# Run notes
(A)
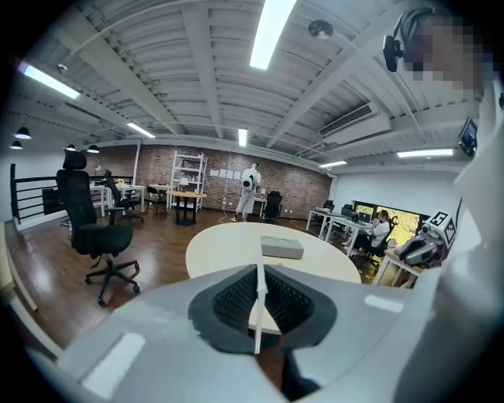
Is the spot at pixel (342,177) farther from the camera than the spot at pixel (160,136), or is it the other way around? The spot at pixel (342,177).
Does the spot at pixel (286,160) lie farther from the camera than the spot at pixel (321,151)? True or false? True.
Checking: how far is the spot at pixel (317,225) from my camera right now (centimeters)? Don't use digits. Four hundred sixteen centimetres.
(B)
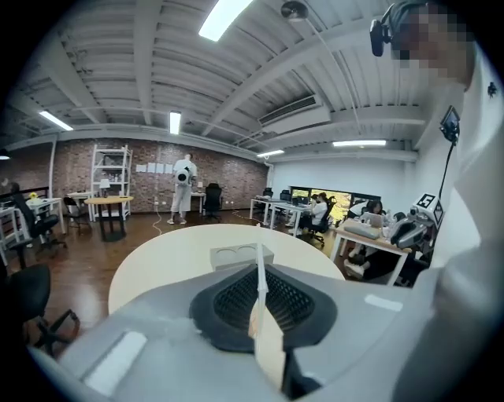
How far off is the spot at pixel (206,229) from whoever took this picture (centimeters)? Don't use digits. Seventy-nine centimetres.
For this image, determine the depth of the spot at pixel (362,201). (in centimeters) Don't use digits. Two hundred ninety centimetres.
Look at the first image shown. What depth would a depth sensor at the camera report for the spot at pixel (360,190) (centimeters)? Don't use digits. Three hundred thirty-six centimetres.
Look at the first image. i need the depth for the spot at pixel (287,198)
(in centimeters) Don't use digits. Four hundred sixty-one centimetres.
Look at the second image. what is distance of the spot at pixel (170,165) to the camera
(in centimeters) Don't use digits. Three hundred nine centimetres.
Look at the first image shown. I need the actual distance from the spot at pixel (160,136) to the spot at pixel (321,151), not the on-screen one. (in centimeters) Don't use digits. Five hundred forty-three centimetres.
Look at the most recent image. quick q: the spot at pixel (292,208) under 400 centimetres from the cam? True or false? True.
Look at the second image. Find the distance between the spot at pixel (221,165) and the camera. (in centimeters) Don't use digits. Four hundred fourteen centimetres.
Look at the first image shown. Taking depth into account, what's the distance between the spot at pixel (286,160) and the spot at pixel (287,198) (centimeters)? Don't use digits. One hundred fifty centimetres.
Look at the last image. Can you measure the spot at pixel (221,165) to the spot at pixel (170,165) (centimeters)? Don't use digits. One hundred seventy-three centimetres.
